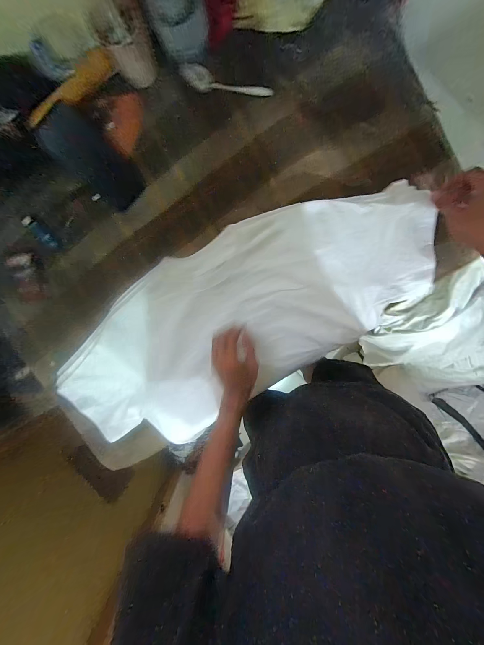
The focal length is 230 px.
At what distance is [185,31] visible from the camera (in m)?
0.399

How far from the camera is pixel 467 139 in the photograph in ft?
1.693

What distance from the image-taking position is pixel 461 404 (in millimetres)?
765

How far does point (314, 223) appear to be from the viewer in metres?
0.468

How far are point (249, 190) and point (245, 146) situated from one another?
3.33 inches

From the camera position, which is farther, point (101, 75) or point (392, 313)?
point (392, 313)

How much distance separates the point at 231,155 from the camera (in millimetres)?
499

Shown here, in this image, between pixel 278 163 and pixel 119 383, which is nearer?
pixel 278 163

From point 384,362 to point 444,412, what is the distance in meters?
0.232

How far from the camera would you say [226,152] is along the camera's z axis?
49.7cm

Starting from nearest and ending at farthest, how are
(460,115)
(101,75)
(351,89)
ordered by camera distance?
(101,75), (351,89), (460,115)

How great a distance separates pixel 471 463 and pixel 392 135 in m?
0.887

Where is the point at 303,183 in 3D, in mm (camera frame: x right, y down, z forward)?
(133, -299, 504)

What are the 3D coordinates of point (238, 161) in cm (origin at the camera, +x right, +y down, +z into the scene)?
(-0.7, -34.4, 50.0)

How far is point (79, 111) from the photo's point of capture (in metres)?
0.420

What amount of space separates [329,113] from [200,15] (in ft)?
0.893

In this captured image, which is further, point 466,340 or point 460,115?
point 466,340

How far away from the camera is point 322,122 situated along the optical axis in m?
0.465

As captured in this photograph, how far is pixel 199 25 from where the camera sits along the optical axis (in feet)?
1.313

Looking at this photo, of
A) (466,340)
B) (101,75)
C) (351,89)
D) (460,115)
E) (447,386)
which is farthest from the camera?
(447,386)

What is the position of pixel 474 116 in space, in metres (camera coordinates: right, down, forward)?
(0.481, -0.426, 0.484)

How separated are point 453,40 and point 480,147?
0.203 metres

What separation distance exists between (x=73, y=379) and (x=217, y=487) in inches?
16.32
